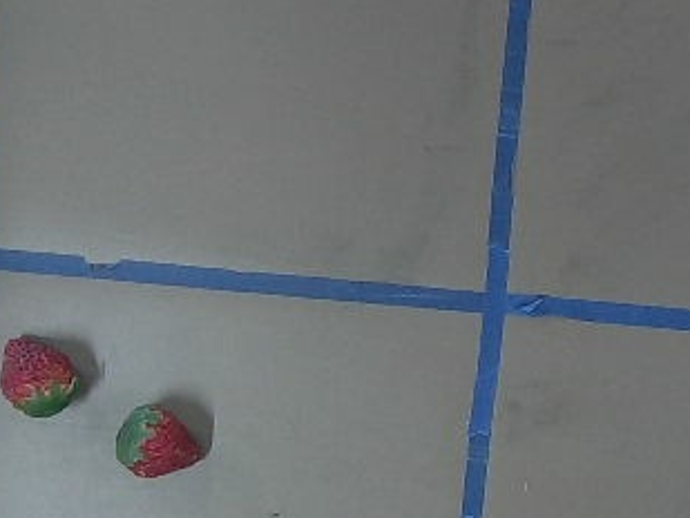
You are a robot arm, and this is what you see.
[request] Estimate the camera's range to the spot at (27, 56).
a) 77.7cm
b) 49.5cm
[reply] b)
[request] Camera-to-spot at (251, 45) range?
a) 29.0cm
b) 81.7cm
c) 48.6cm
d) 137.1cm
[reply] c)
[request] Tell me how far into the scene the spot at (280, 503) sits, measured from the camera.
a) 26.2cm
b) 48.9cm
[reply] b)
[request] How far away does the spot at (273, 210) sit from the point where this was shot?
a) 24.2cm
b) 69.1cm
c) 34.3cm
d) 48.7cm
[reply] d)
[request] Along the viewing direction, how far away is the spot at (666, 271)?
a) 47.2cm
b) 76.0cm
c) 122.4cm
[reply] a)
